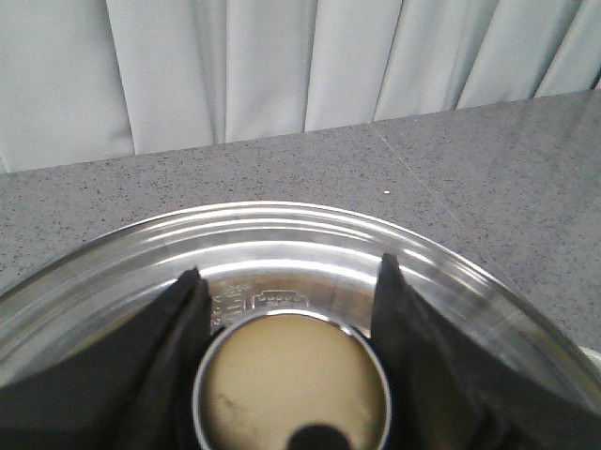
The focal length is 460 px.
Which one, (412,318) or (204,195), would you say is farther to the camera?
(204,195)

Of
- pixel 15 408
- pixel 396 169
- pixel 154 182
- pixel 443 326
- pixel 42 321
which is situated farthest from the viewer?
pixel 396 169

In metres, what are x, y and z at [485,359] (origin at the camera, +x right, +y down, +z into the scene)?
(0.032, 0.027, 0.082)

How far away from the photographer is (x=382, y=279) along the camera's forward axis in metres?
0.122

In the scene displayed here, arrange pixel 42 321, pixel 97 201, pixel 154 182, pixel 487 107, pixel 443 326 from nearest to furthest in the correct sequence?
1. pixel 443 326
2. pixel 42 321
3. pixel 97 201
4. pixel 154 182
5. pixel 487 107

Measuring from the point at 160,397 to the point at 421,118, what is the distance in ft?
1.830

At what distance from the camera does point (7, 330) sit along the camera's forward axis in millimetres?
161

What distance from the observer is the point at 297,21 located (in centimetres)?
45.7

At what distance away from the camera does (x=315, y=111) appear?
20.90 inches

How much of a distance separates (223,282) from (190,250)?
20mm

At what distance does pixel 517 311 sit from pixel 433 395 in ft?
0.349

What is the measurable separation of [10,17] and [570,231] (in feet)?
1.695

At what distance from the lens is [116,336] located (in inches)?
3.26

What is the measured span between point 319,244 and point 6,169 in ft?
1.199

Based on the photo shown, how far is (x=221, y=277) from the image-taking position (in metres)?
0.202

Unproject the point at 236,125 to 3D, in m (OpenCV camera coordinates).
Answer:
(-0.071, -0.086, 0.500)

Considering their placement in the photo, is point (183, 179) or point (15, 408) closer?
point (15, 408)

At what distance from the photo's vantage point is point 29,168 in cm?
44.1

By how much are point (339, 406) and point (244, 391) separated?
1.9cm

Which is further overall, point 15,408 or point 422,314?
point 422,314

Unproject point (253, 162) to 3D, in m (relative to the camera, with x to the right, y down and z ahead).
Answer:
(-0.051, -0.044, 0.487)

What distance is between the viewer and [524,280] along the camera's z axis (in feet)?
1.287

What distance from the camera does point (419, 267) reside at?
0.194 metres
